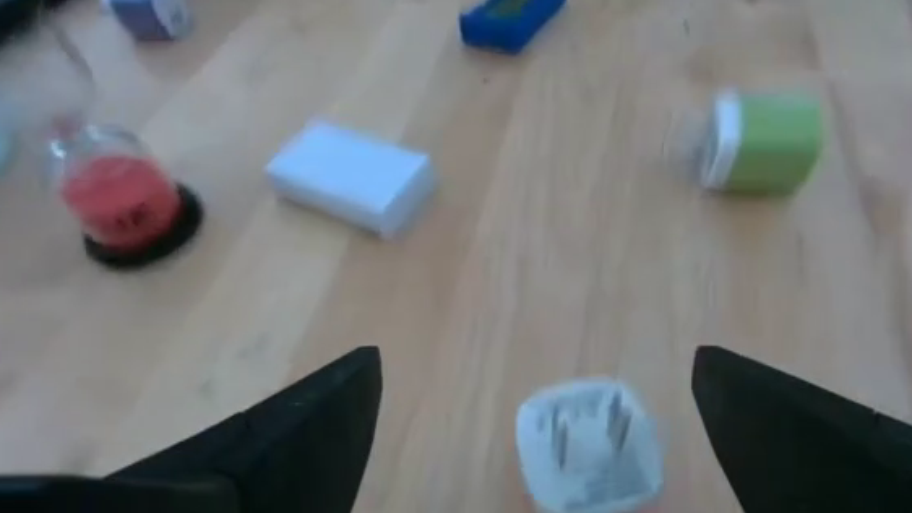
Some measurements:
Q: Suppose the white power adapter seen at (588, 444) and the blue block seen at (502, 23) were aligned directly in front of the lens, one behind the other. Which would hide the other, the blue block seen at (502, 23) or the white power adapter?
(A) the white power adapter
(B) the blue block
A: (A)
Q: Compared with the white power adapter, does the white block seen at (339, 171) need the focus ring turned more toward minimum focus?
(A) yes
(B) no
A: (B)
Q: If a cursor moved straight across the picture from right to left, would it pass the white power adapter before the white block seen at (339, 171)?
(A) no
(B) yes
A: (B)
Q: Suppose a haze effect is added that grows stronger toward the bottom of the picture; which of the white power adapter or the white block seen at (339, 171) looks hazier?
(A) the white block
(B) the white power adapter
A: (B)
Q: Should a gripper that must stay clear of the blue block seen at (502, 23) avoid moving right from the white block seen at (339, 171), as seen by the camera?
(A) yes
(B) no
A: (A)
